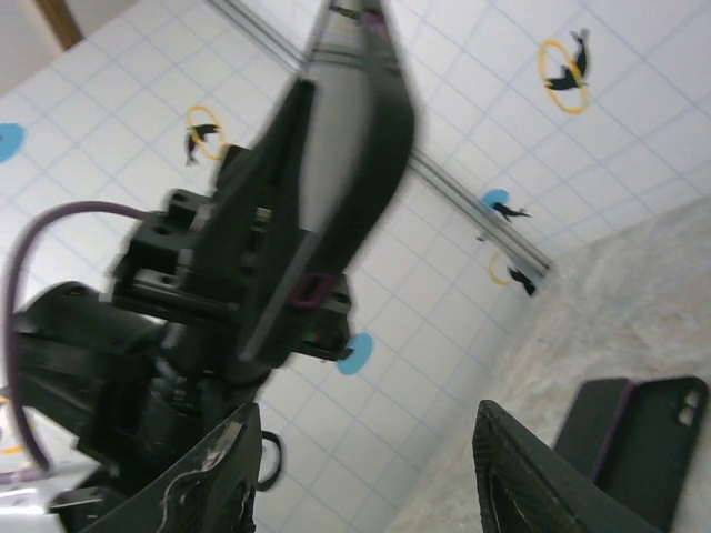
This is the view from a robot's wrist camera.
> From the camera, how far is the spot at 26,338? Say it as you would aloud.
Two hundred thirteen millimetres.
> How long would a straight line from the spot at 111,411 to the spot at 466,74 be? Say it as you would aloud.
Six hundred forty-three millimetres.
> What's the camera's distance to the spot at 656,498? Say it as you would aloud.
Three hundred twenty-four millimetres.
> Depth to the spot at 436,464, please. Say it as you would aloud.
Six hundred fifty-nine millimetres.
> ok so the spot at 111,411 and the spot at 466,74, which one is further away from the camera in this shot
The spot at 466,74.
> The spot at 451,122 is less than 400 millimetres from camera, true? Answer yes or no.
No.
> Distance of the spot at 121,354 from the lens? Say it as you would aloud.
Two hundred fourteen millimetres.
